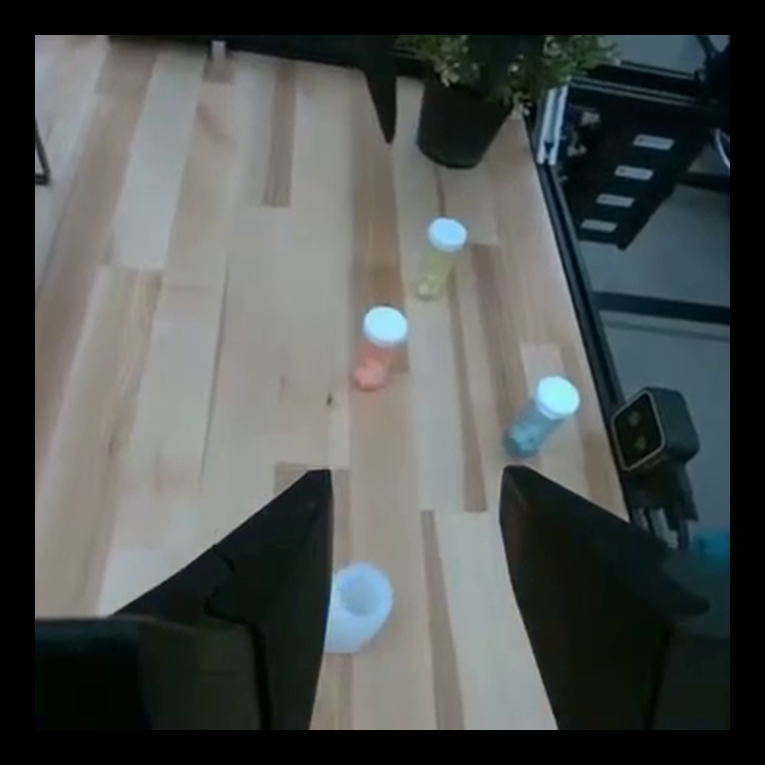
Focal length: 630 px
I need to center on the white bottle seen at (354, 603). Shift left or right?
left
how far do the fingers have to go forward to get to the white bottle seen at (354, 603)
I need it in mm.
143
